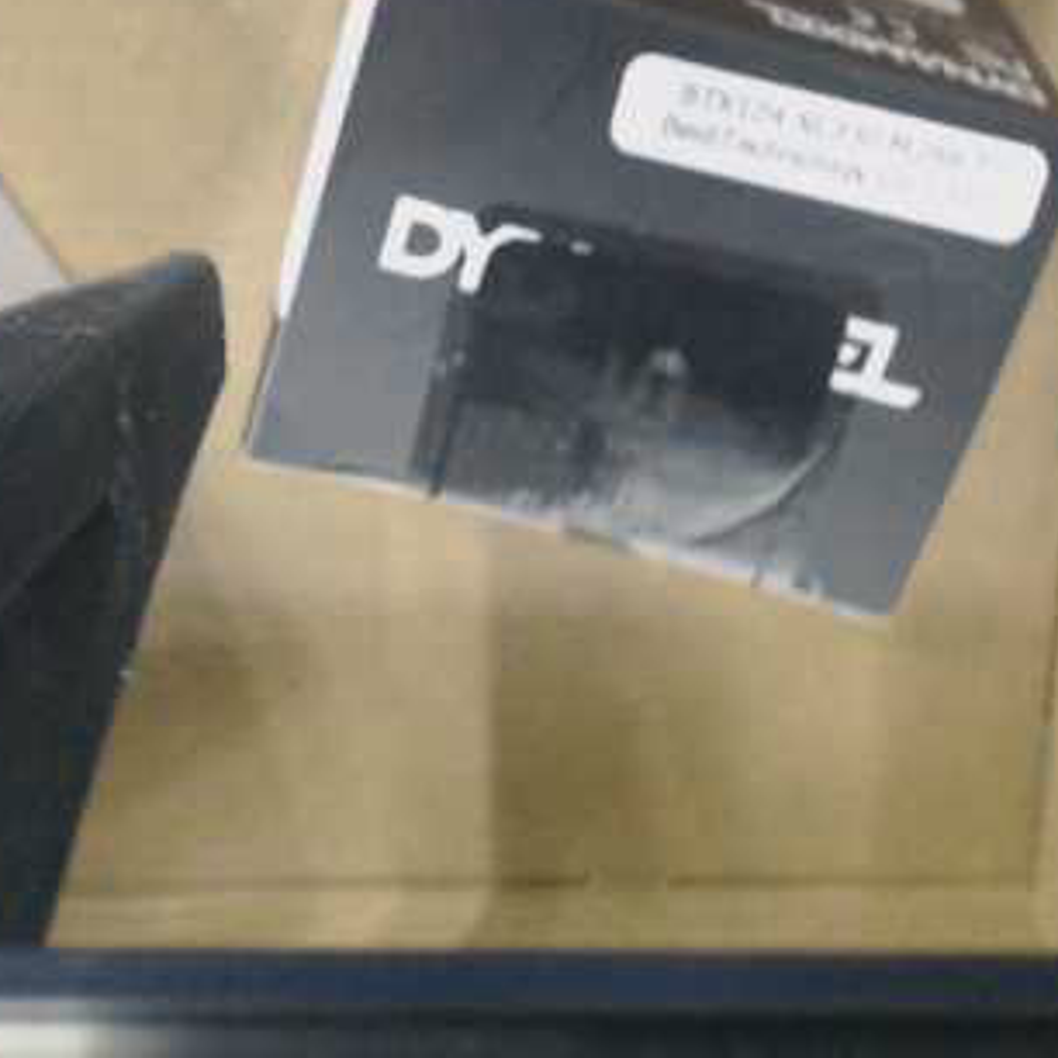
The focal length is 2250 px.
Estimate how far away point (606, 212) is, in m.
0.180
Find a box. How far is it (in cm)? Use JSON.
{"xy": [669, 243], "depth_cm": 18.1}
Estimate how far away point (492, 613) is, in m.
0.256
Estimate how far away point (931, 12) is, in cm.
19.8
